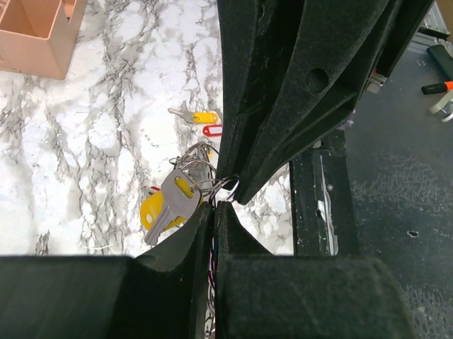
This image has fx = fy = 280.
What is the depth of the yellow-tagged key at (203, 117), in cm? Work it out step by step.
True size ≈ 4.8 cm
Edges: (192, 117), (217, 117)
Size in the image = 217 - 192 = 25 px
Depth = focal length × true size / size in the image = 280 × 4.8 / 25 = 53.8 cm
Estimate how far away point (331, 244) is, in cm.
49.4
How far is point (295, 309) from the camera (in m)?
0.030
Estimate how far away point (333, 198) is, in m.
0.528
